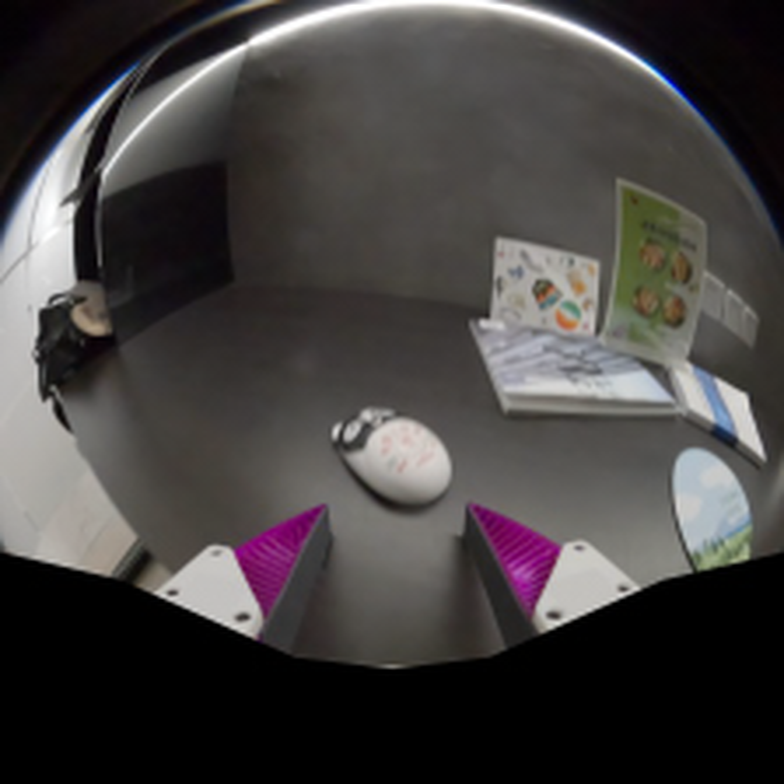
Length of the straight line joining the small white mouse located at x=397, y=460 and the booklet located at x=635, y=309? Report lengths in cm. ~49.3 cm
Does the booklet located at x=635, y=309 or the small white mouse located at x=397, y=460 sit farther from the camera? the booklet
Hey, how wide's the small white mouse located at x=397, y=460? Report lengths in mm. ~57 mm
